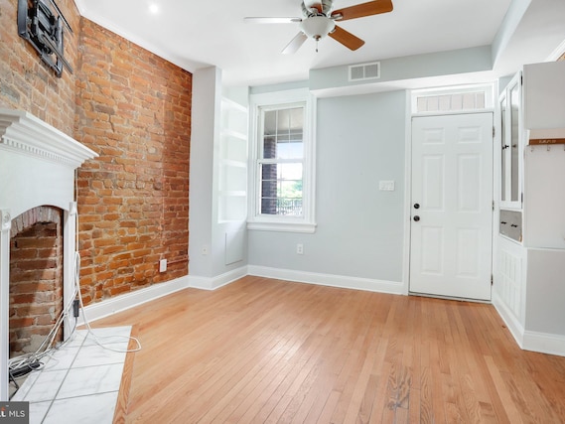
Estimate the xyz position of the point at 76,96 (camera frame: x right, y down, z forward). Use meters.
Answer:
(-1.65, -0.93, 2.54)

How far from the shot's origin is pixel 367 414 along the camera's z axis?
5.11 ft

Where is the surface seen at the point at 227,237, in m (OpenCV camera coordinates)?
(-0.69, 0.33, 4.01)

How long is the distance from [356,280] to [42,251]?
3.11 metres

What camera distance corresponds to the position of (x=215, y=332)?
252 centimetres

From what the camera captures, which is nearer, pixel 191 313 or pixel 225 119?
pixel 191 313

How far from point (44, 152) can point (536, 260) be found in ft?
10.7

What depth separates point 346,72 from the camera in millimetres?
3589

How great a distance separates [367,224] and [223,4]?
267 centimetres

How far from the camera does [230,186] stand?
429 cm

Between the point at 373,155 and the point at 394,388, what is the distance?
263 centimetres

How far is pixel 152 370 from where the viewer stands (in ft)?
6.29

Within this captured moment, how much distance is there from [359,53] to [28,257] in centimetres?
339

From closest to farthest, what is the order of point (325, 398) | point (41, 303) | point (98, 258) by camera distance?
1. point (325, 398)
2. point (41, 303)
3. point (98, 258)

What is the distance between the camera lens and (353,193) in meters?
3.87

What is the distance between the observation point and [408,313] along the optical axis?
9.99 ft

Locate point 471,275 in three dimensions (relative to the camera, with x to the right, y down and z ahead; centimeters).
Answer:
(202, 68, 344)

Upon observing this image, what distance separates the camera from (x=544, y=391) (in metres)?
1.78

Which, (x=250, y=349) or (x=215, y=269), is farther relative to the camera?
(x=215, y=269)

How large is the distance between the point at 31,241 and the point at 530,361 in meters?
3.41

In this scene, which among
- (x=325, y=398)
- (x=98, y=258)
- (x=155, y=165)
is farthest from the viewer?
(x=155, y=165)

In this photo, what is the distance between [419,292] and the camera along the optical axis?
3.63 metres
